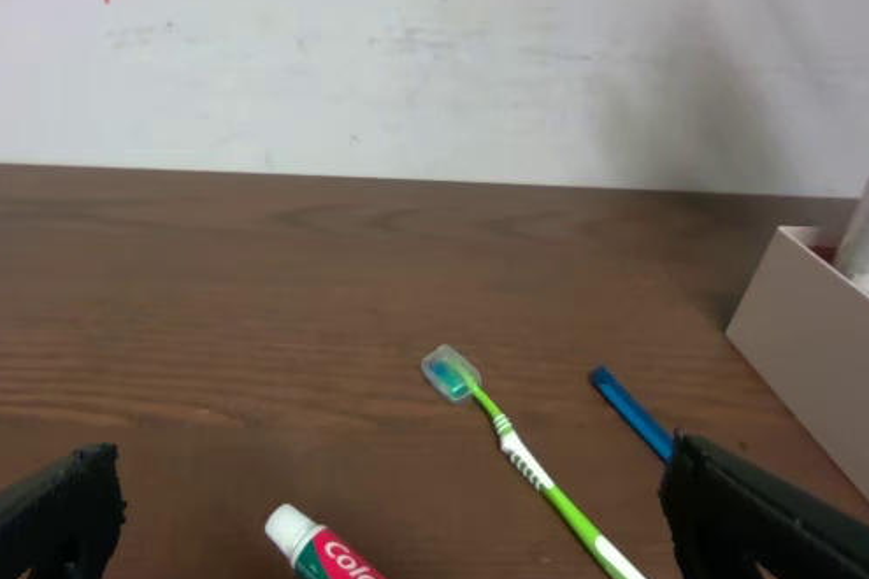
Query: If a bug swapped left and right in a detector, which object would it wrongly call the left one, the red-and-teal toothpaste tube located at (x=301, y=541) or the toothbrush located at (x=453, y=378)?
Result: the toothbrush
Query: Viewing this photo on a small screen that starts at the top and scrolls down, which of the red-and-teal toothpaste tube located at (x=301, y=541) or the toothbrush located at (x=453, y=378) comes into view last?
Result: the red-and-teal toothpaste tube
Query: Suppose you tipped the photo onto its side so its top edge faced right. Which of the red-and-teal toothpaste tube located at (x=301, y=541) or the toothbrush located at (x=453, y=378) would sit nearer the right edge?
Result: the toothbrush
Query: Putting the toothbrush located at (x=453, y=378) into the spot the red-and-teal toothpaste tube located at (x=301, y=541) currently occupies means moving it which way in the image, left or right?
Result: left
